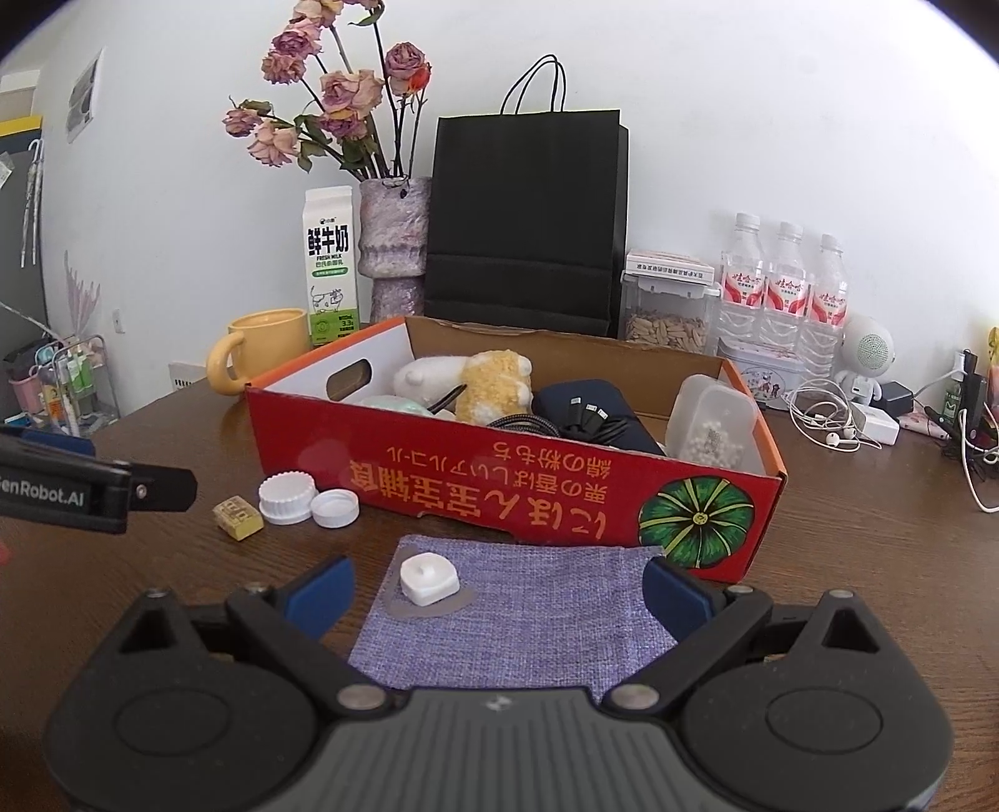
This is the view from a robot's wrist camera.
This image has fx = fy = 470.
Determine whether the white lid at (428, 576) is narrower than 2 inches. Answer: Yes
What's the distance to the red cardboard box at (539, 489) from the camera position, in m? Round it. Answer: 0.24 meters
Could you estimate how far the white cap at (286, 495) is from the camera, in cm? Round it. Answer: 27 centimeters
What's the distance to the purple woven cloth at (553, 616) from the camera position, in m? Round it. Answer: 0.21 meters
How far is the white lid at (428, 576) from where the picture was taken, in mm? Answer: 217 millimeters
